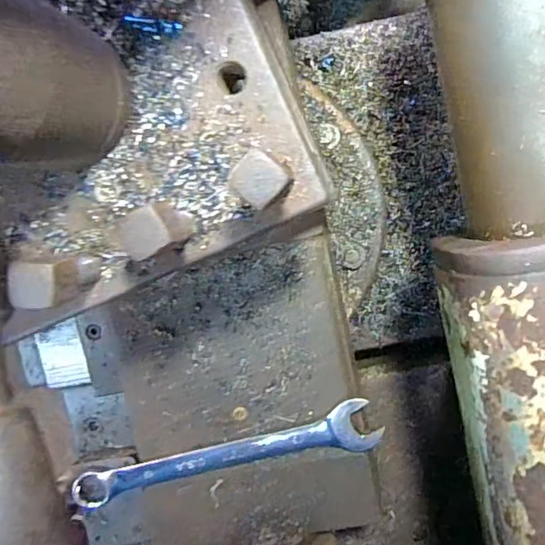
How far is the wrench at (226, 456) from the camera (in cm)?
30.3
